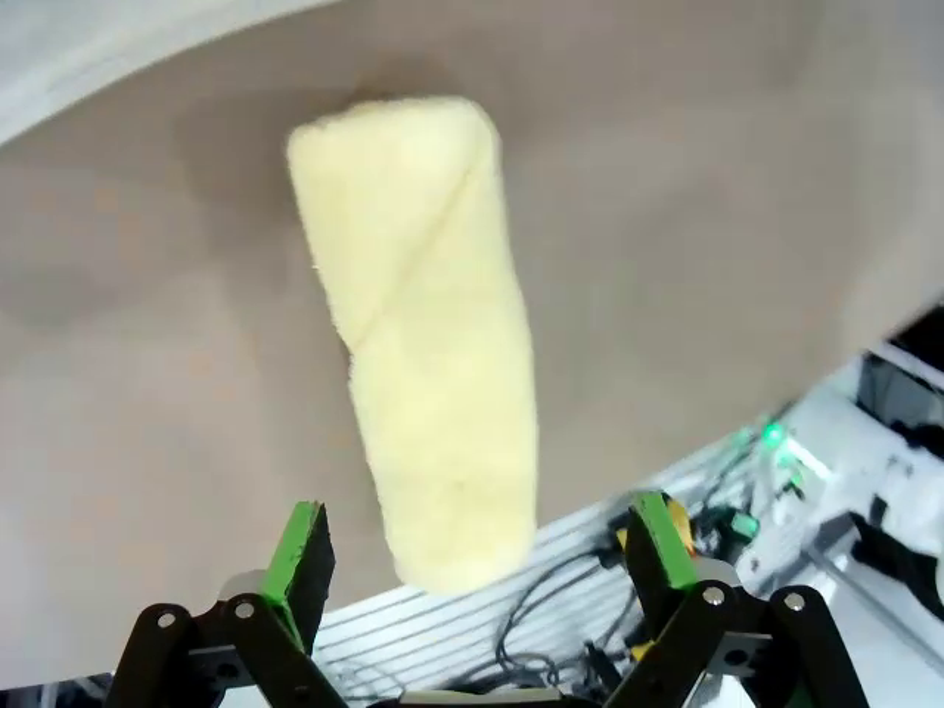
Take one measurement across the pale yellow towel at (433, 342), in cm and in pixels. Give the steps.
Actual size ≈ 6.9 cm
Opposite edges: (351, 363), (526, 319)
Size in the image = sqrt((526 - 351)^2 + (363 - 319)^2) = 180 px
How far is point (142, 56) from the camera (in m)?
0.165
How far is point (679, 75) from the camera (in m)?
0.255
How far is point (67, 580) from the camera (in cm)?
23.5
